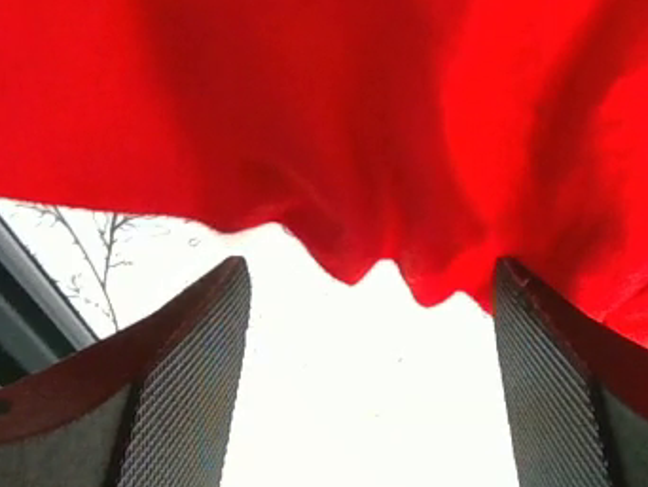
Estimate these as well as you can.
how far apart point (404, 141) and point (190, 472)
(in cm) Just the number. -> 6.2
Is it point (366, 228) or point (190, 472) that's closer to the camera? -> point (190, 472)
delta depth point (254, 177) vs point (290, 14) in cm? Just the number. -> 2.1
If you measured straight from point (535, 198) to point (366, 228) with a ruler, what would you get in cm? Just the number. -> 3.2
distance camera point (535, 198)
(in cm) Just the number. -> 13.2
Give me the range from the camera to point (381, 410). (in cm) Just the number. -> 21.6
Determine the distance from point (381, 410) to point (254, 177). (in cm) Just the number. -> 10.5
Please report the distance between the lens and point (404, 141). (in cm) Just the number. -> 12.7
